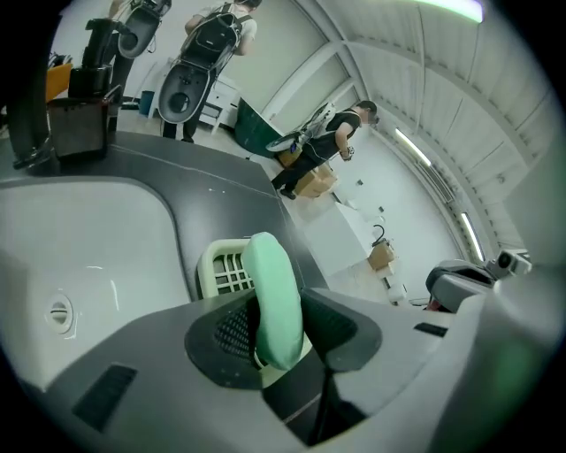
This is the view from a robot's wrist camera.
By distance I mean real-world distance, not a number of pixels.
Input: What's the spatial distance between the spot at <370, 202> and the spot at <363, 225>?
Output: 2.47m
Input: I need the actual distance from the spot at <393, 141> to the spot at <323, 183>, not the on-screen one.
Output: 3.29m
Input: Quick one: depth of the spot at <393, 141>?
Output: 3.06m
Input: Which has the larger depth value, the spot at <363, 225> or the spot at <298, 119>?
Output: the spot at <298, 119>
Input: If I'm looking through this camera, how far away is the spot at <323, 183>?
Output: 2.52m
Input: What's the as-the-crow-flies distance from the spot at <370, 230> to the spot at <298, 119>?
Output: 2.89m
Input: The spot at <283, 194> or the spot at <370, 202>, farther from camera?
Output: the spot at <370, 202>
